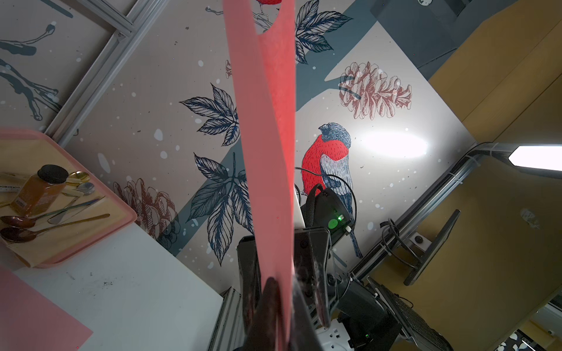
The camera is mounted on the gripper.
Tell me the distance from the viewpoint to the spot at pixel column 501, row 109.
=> 0.741m
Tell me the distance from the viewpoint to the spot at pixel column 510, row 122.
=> 0.726m
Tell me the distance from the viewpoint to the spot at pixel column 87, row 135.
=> 0.634m
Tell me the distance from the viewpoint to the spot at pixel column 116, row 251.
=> 0.507m
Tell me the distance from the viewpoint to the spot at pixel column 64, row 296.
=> 0.375m
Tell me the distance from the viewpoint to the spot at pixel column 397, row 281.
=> 0.775m
